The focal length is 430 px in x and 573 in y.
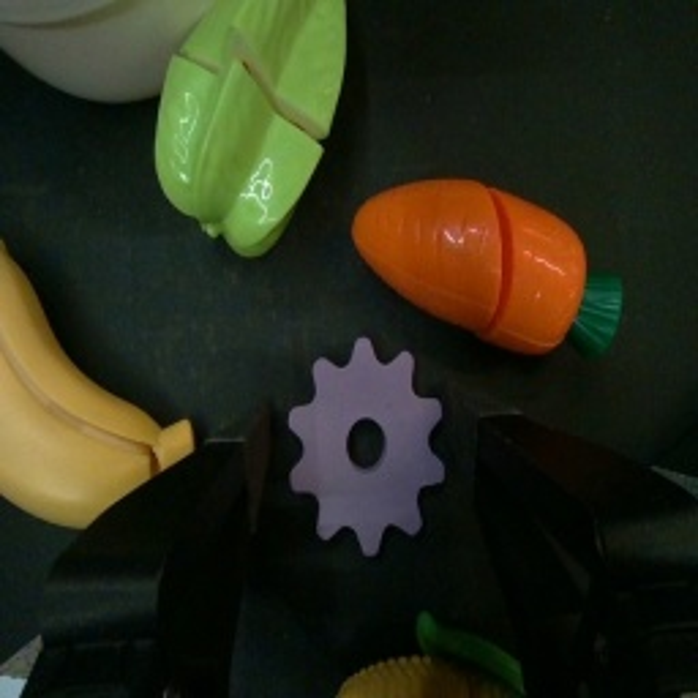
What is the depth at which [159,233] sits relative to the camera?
6.00 inches

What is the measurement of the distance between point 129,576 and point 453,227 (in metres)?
0.10

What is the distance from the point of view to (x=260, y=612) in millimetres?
150

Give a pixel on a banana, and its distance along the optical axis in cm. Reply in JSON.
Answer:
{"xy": [61, 396], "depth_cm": 12.7}

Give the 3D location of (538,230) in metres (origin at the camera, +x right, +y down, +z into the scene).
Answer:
(0.056, -0.027, 0.127)

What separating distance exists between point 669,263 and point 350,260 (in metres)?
0.12

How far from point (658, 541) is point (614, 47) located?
146 mm

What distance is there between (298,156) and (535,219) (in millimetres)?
72

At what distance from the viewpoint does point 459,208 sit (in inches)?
5.03

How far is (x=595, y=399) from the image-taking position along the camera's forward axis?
0.508 ft

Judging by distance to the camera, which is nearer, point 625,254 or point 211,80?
point 211,80

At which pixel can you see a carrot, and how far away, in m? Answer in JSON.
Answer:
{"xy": [486, 260], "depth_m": 0.125}

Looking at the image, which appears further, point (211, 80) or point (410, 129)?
point (410, 129)

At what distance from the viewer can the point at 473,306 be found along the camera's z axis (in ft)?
0.43

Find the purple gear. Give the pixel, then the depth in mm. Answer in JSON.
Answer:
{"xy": [366, 445], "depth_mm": 151}

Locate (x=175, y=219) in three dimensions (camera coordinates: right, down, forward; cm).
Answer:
(-6.3, -3.6, 15.3)

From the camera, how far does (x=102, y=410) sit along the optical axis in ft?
0.43

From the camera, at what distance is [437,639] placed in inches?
5.25

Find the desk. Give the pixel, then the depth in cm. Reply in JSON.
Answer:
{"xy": [519, 110], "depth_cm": 15.6}

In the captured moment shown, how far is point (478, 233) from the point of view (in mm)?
126
